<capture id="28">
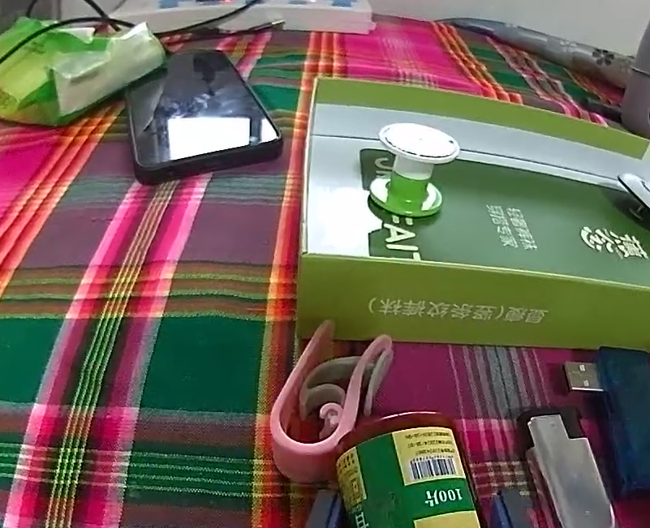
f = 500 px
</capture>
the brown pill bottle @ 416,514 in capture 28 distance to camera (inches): 4
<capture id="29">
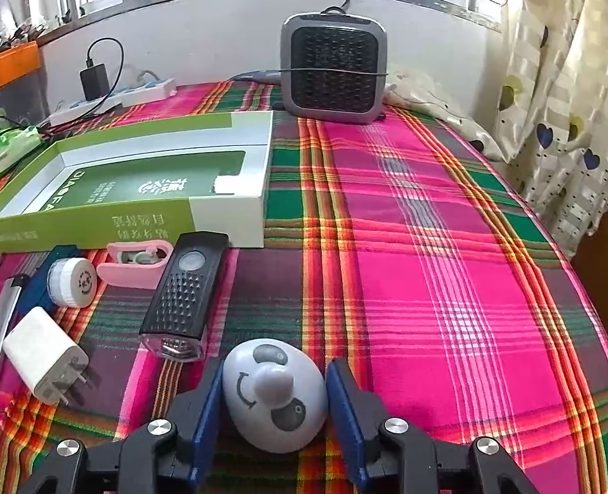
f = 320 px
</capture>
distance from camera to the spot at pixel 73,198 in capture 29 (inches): 9
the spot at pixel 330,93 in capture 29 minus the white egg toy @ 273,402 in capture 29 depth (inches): 9
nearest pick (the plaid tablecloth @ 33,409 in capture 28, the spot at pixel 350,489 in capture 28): spot at pixel 350,489 in capture 28
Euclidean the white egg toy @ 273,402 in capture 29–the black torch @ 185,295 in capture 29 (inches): 2
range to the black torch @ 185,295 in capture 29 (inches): 5
